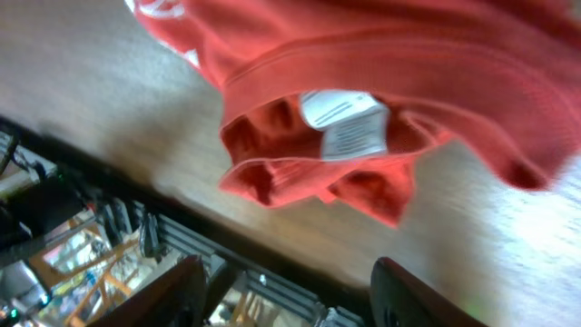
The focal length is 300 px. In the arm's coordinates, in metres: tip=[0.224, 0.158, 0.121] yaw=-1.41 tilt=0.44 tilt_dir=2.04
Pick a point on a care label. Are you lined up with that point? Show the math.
Care label: at (329, 105)
Going straight down, the gripper lands at: (345, 165)
Gap right in the picture ~ -0.013 m
Gap up in the picture ~ 0.026 m
Picture right, in the arm's axes = (cos(yaw), sin(yaw)) = (cos(-1.41), sin(-1.41)) = (0.160, -0.987)
Picture up, in the arm's axes = (-sin(yaw), cos(yaw)) = (0.987, 0.160)
Move = gap right * picture right + gap up * picture up = -0.013 * (0.160, -0.987) + 0.026 * (0.987, 0.160) = (0.024, 0.017) m
Goal = tip + move = (0.224, 0.158) + (0.024, 0.017) = (0.248, 0.175) m
Distance to move = sqrt(0.024**2 + 0.017**2) = 0.029 m
Lined up (within 0.02 m)? 0.029 >= 0.02, so no
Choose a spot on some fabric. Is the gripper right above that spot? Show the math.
Fabric: at (468, 63)
Going straight down, the gripper lands at: (345, 165)
Gap right in the picture ~ 0.042 m
Gap up in the picture ~ 0.051 m
Picture right, in the arm's axes = (cos(yaw), sin(yaw)) = (cos(-1.41), sin(-1.41)) = (0.160, -0.987)
Picture up, in the arm's axes = (-sin(yaw), cos(yaw)) = (0.987, 0.160)
Move = gap right * picture right + gap up * picture up = 0.042 * (0.160, -0.987) + 0.051 * (0.987, 0.160) = (0.057, -0.033) m
Goal = tip + move = (0.224, 0.158) + (0.057, -0.033) = (0.281, 0.125) m
Distance to move = sqrt(0.057**2 + (-0.033)**2) = 0.066 m
Lined up (within 0.02 m)? 0.066 >= 0.02, so no
